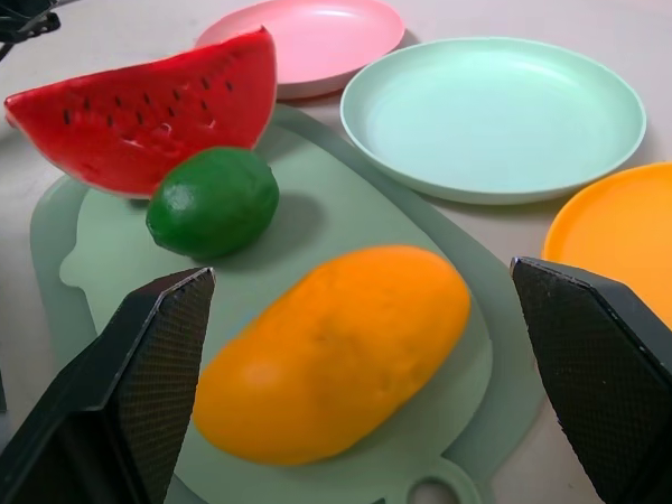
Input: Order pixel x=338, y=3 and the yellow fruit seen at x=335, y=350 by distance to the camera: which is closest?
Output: The yellow fruit seen at x=335, y=350.
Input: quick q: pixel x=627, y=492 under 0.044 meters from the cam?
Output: No.
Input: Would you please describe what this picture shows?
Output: Between two dark gripper fingers, a red fruit wedge, a small green fruit and a large orange-yellow fruit rest on green boards, with pink, mint green and orange plates nearby on a pale surface.
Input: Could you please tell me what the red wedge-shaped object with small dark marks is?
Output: It is a slice of watermelon, which looks like a toy or model.
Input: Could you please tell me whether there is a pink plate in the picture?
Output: Yes, there is a pink plate near the top of the picture.
